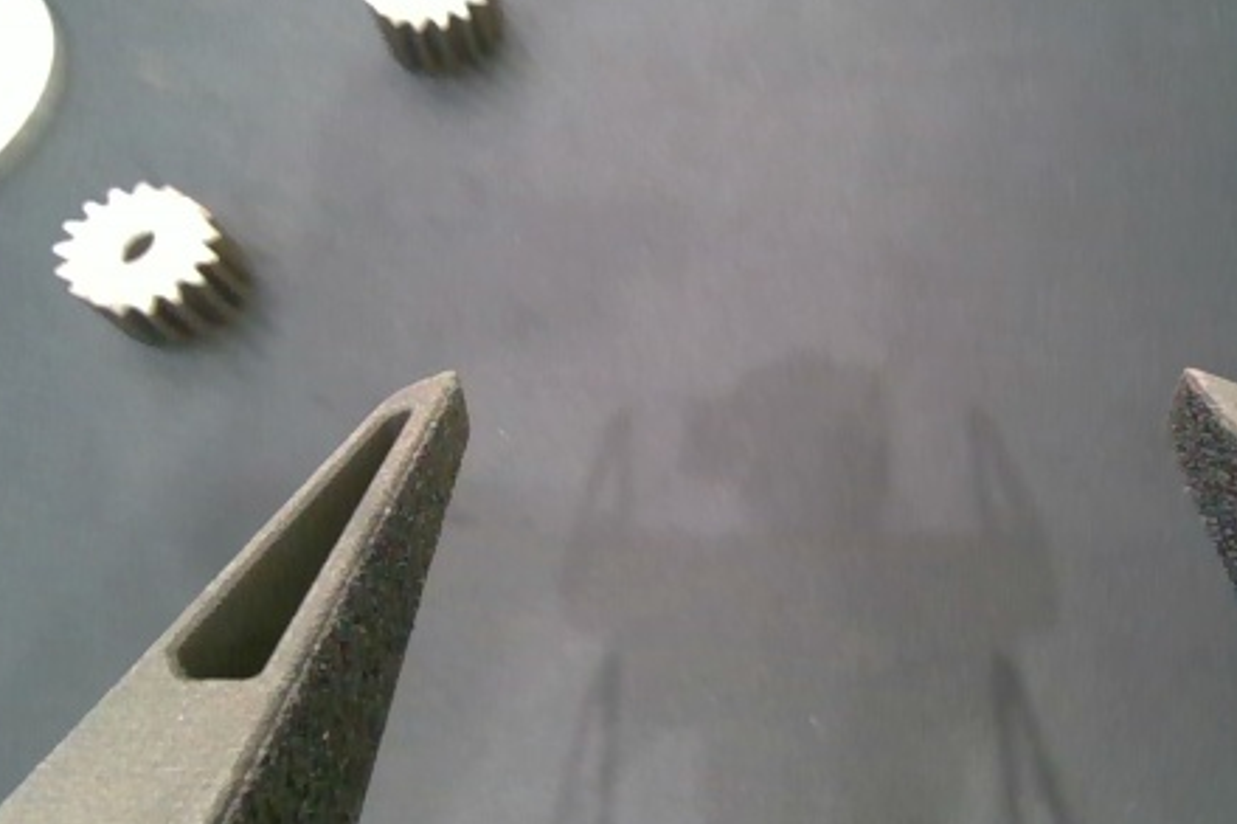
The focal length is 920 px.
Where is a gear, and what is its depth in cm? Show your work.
Pixel: (144, 254)
Edges: (105, 313), (207, 211)
Size in pixels = √((207 − 105)² + (313 − 211)²) = 144 px
Physical size ≈ 4.1 cm
Depth = focal length × physical size / size in pixels = 920 × 4.1 / 144 = 26.2 cm
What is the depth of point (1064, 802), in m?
0.230
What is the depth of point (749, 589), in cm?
25.1
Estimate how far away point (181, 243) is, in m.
0.267
